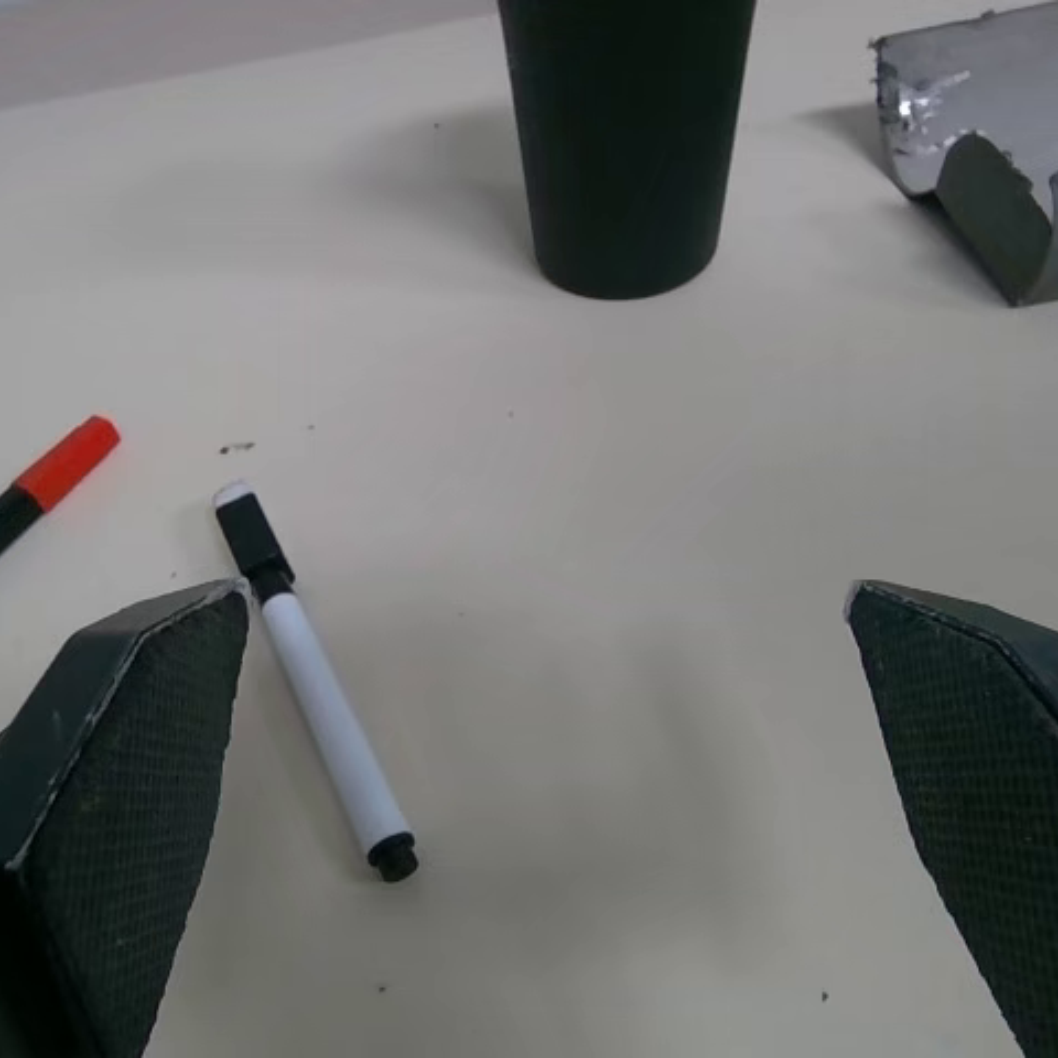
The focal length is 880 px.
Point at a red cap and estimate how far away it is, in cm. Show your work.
Pixel: (69, 461)
Edges: (31, 495), (108, 423)
Span in the image = √((108 − 31)² + (495 − 423)²) = 105 px
Actual span ≈ 3.0 cm
Distance from the camera = focal length × actual span / span in the image = 880 × 3.0 / 105 = 25.1 cm
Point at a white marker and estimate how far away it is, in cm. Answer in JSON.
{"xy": [389, 843], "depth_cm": 15.7}
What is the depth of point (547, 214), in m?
0.26
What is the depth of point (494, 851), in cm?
15.9
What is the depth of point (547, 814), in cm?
16.2
